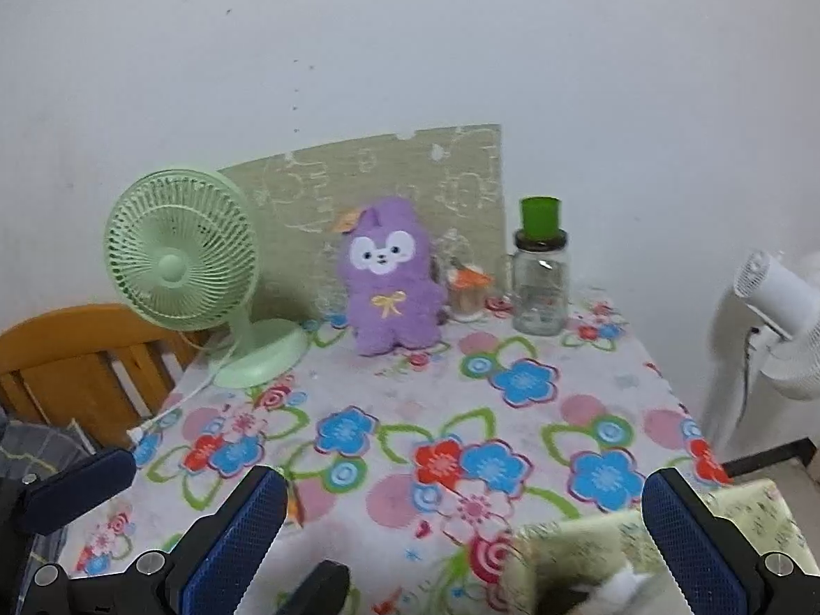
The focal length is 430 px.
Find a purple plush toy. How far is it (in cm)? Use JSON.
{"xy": [395, 303], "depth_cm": 56.5}
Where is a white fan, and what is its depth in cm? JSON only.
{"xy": [817, 309], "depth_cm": 54.5}
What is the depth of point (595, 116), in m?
0.56
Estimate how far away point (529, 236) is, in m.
0.53
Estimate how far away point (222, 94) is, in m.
0.49
